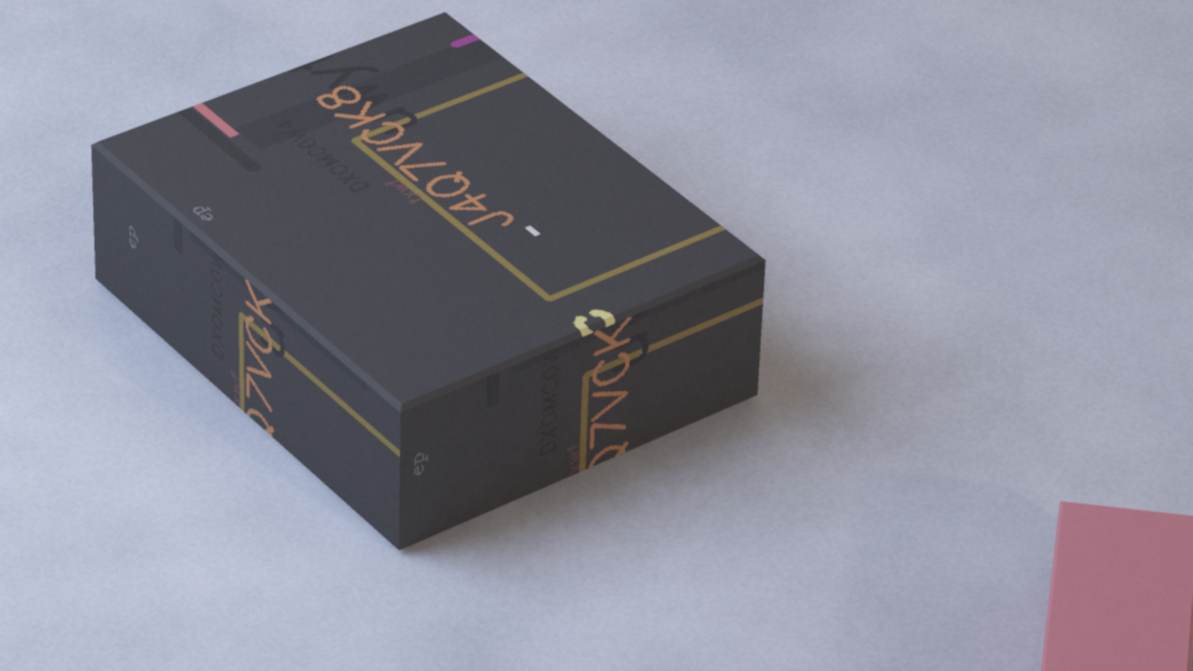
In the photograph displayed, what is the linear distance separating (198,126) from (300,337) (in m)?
0.054

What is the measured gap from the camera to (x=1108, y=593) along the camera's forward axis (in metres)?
0.745

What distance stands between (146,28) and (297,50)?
2.6 cm

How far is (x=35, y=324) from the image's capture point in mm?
817

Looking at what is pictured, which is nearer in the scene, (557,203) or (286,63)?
(557,203)

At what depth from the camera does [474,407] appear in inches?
30.23

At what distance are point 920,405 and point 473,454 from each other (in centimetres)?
7.7

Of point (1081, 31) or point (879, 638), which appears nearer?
point (879, 638)

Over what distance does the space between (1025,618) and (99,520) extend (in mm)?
138

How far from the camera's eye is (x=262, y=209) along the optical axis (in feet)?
2.615

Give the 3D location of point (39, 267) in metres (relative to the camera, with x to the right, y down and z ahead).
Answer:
(-0.088, -0.011, 0.830)

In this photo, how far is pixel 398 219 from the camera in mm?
796

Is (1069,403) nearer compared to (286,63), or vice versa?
(1069,403)

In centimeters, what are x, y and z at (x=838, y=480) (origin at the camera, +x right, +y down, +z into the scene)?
(3.7, 2.2, 79.2)

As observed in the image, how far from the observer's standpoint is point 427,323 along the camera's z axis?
30.50 inches

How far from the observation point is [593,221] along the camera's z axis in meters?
0.797

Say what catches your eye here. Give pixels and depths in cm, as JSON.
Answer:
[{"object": "box", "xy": [426, 276], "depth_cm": 78.4}]

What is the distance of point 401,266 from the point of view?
78.6cm
